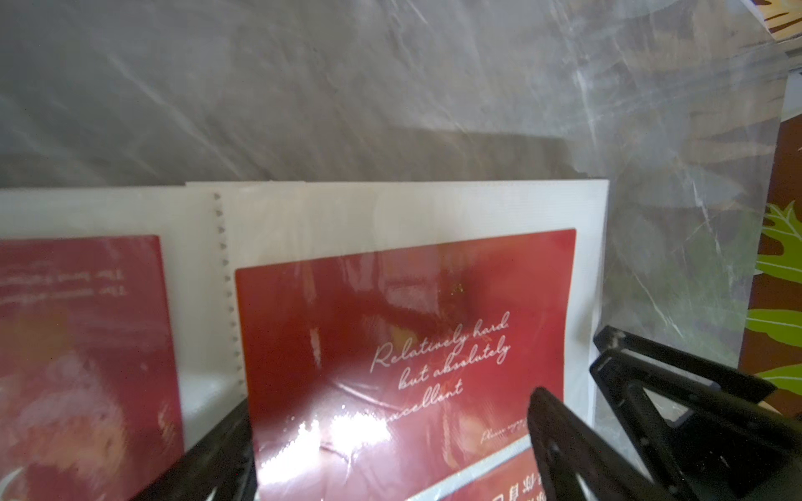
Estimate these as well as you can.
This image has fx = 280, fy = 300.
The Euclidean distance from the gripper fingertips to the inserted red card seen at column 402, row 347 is 2 centimeters.
